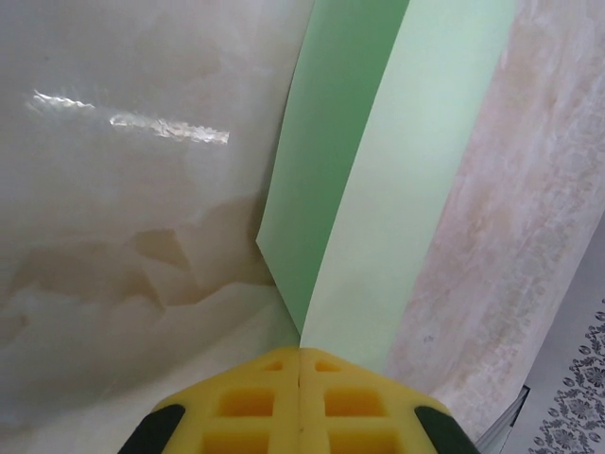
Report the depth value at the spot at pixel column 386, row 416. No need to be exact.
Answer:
Approximately 6 centimeters.
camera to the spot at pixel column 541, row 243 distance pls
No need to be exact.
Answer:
32 centimeters from the camera.
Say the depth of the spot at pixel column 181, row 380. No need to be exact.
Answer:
About 10 centimeters.
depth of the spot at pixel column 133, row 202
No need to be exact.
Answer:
Its depth is about 7 centimeters.
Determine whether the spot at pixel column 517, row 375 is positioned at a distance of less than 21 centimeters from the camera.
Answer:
no
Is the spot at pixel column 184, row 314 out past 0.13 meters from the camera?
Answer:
no
